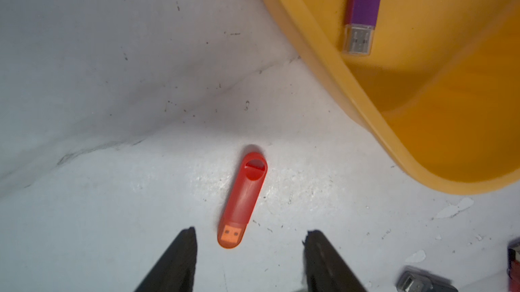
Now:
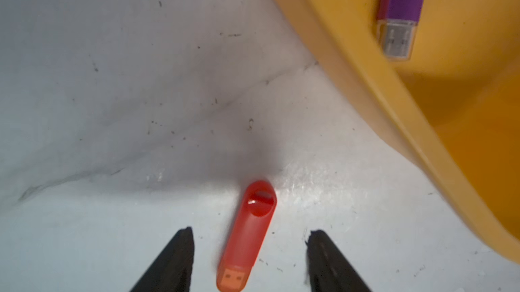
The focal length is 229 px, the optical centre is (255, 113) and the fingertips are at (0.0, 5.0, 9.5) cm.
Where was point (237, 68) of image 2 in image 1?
[237, 60]
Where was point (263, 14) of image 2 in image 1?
[258, 18]
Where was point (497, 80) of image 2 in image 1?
[439, 73]
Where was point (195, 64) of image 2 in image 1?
[204, 56]
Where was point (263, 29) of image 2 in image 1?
[258, 30]
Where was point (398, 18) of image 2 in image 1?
[359, 23]
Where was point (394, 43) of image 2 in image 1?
[357, 42]
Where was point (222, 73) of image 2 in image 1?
[225, 63]
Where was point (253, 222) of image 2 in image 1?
[248, 185]
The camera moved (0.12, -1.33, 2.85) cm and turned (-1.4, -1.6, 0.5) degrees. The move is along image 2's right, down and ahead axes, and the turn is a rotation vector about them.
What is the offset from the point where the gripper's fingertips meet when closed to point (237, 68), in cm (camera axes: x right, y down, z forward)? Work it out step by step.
Same point in image 1: (237, 60)
Lens distortion: small, but non-square pixels can throw off triangulation
Depth ≈ 10.6 cm
Right of the camera = (x − centre x) × depth ÷ focal length = (237 − 255) × 10.6 ÷ 229 = -0.8 cm
Down from the camera = (y − centre y) × depth ÷ focal length = (68 − 113) × 10.6 ÷ 229 = -2.1 cm
Offset = (right, down, depth) − fingertips = (-0.8, -2.1, 10.6) − (0.0, 5.0, 9.5) = (-0.8, -7.1, 1.1) cm
Between the fingers? no
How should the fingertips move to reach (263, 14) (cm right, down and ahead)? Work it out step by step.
Same point in image 1: (258, 18)
Lens distortion: small
Corrected for the turn = (258, 18) rotated by (1.4, 1.6, -0.5) degrees = (264, 11)
Parallax in y = 11 − 14 = -3 px, too small to triangulate
Depth ≈ 10.2 cm
Right of the camera ≈ 0.4 cm
Down from the camera ≈ -4.1 cm
Offset = (right, down, depth) − fingertips = (0.4, -4.1, 10.2) − (0.0, 5.0, 9.5) = (0.4, -9.1, 0.7) cm
Between the fingers? no
